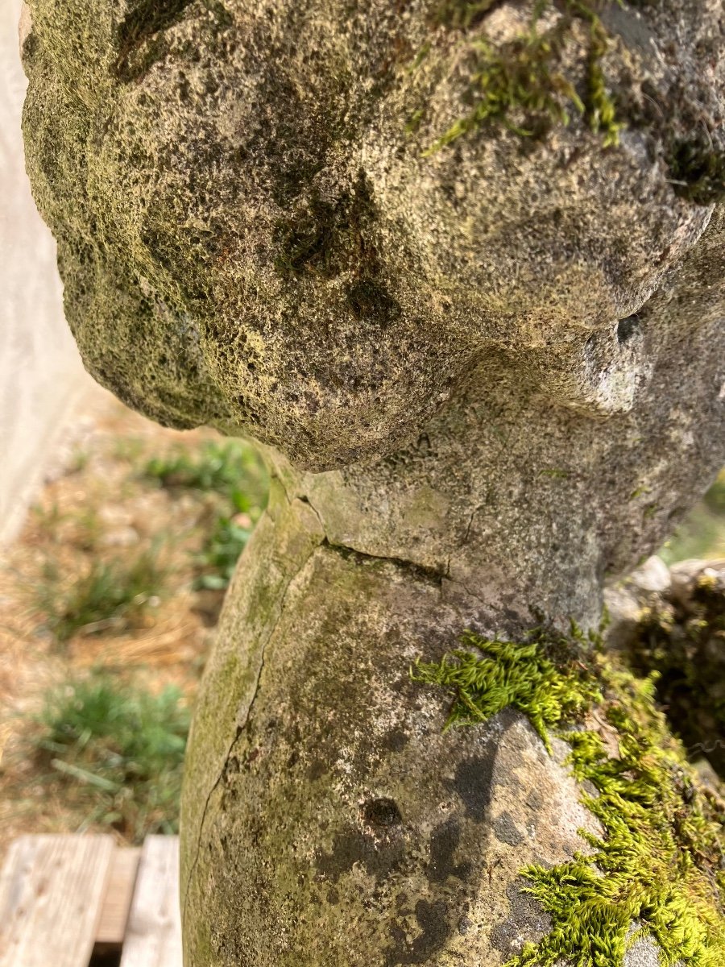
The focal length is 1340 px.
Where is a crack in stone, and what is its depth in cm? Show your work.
Position in the image: (242, 722)
Edge pixels: (184, 919), (315, 511)
Apparent size = sqrt((315 - 184)**2 + (919 - 511)**2) = 429 px
Actual size ~ 14.0 cm
Depth = focal length * actual size / apparent size = 1340 * 14.0 / 429 = 43.7 cm
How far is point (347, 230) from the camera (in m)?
0.35
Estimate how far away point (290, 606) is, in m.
0.44
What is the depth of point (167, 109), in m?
0.34
